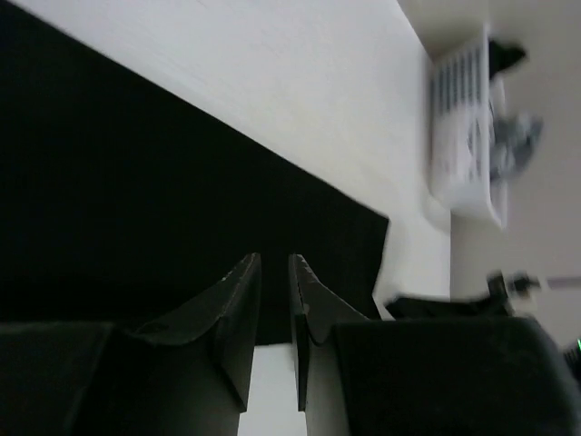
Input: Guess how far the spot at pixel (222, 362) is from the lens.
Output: 0.065 m.
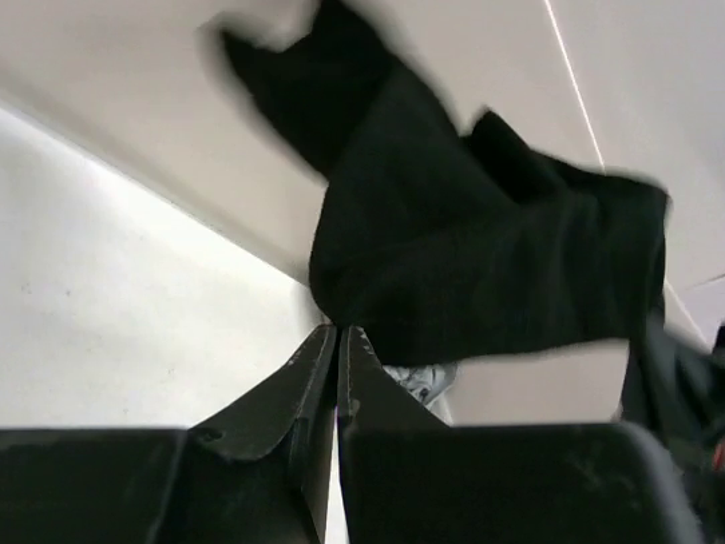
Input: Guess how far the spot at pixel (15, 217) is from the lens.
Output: 0.493 m.
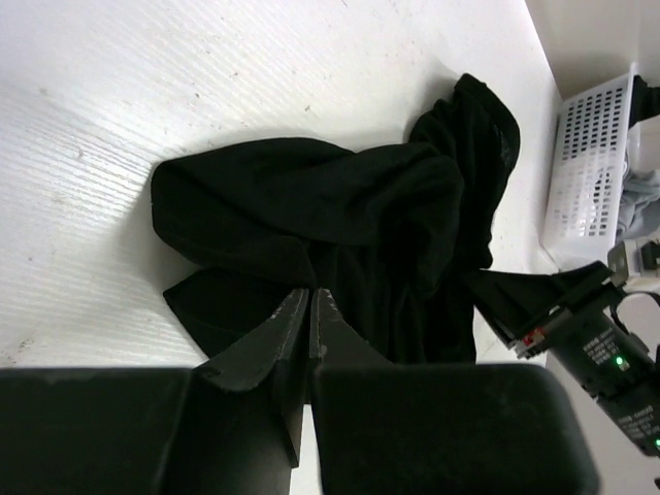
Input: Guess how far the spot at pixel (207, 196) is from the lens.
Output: 0.208 m.
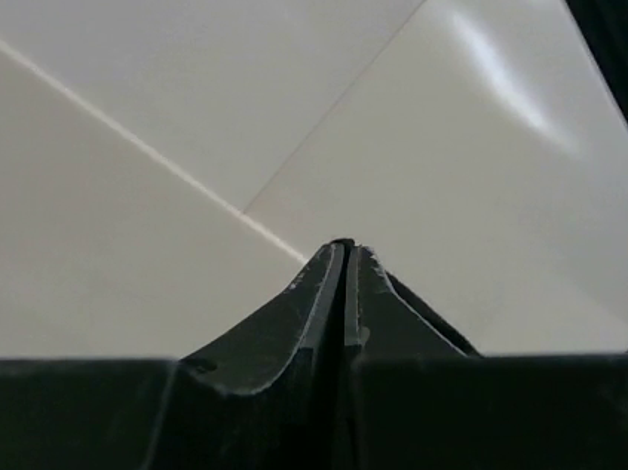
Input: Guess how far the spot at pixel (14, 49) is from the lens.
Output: 0.633 m.
